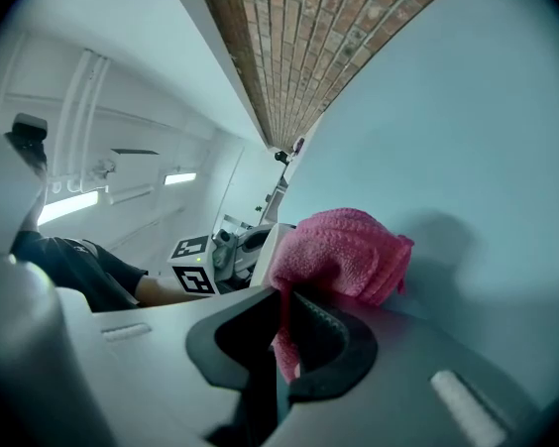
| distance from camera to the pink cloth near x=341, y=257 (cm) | 8.6 |
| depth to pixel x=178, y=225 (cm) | 472.8 |
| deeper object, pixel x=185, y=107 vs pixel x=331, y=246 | pixel x=185, y=107 |
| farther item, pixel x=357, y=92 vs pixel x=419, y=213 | pixel x=357, y=92 |
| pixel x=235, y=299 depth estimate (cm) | 7.8 |
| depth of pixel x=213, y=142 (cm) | 434.8 |
